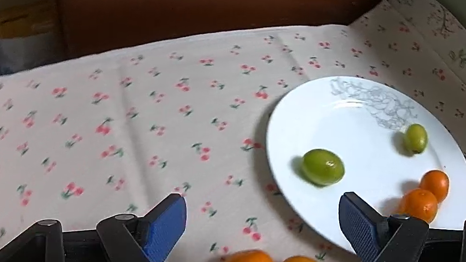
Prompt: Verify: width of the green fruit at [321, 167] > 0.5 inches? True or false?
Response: True.

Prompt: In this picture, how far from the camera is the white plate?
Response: 13.5 inches.

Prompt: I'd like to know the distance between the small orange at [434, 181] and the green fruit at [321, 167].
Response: 3.9 inches.

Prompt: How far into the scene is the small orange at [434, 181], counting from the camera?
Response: 10.6 inches.

